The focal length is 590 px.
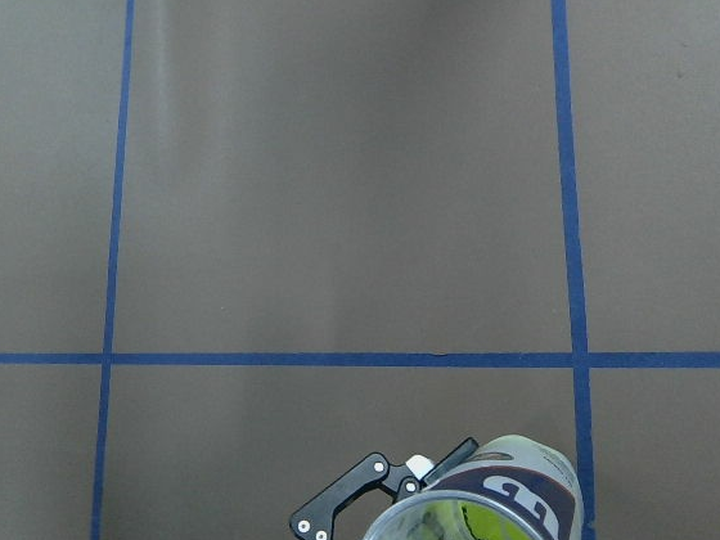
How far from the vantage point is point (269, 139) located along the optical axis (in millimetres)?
504

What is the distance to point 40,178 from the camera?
1.959ft

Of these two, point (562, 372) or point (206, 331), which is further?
point (206, 331)

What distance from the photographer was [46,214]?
0.587 m

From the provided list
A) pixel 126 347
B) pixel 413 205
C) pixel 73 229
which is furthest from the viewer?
pixel 73 229

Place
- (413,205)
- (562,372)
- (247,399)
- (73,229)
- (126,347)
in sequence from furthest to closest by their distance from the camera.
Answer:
(73,229), (126,347), (247,399), (413,205), (562,372)

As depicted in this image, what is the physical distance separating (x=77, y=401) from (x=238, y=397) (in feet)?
0.557

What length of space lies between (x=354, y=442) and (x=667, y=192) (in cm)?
27.7

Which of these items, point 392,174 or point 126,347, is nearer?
point 392,174

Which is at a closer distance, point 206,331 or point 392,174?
point 392,174

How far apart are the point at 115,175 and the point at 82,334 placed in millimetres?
152

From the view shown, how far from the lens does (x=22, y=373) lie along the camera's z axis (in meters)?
0.569

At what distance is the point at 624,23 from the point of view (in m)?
0.410

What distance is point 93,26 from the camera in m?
0.600

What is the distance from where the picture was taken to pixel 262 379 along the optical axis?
47.4 centimetres

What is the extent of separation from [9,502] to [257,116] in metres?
0.425

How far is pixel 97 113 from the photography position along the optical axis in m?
0.582

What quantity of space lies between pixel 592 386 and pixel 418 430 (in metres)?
0.122

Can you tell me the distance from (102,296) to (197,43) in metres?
0.249

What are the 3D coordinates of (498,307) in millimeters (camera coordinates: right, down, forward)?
(97, 27, 414)

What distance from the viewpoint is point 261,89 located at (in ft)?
1.688

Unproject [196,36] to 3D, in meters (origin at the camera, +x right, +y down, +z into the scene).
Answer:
(-0.151, -0.215, 0.550)

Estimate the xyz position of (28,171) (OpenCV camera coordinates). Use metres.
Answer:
(-0.336, -0.100, 0.604)
